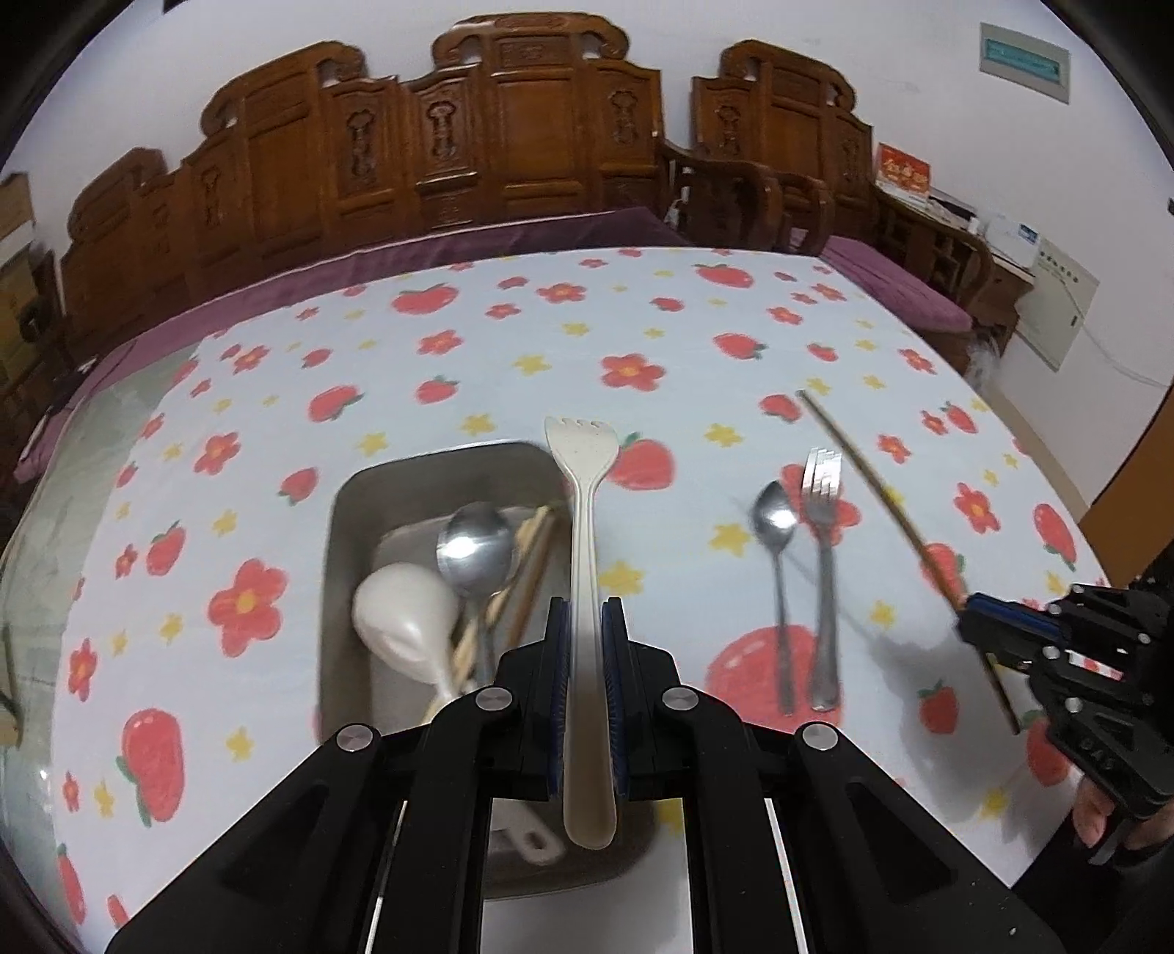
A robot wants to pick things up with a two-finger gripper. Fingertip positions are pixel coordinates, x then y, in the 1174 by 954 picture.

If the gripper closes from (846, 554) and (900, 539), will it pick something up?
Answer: No

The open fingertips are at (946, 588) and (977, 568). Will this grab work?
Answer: No

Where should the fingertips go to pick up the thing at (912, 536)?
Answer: [[896, 563], [940, 557]]

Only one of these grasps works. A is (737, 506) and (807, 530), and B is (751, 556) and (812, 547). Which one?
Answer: A

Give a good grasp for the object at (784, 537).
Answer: [[740, 522], [798, 515]]

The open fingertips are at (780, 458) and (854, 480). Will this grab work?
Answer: Yes

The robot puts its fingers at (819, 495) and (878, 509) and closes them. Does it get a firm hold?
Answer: No

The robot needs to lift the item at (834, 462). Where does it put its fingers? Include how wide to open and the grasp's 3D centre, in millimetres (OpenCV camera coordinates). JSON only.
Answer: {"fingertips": [[788, 472], [849, 489]], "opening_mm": 50, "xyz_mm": [166, -13, 290]}

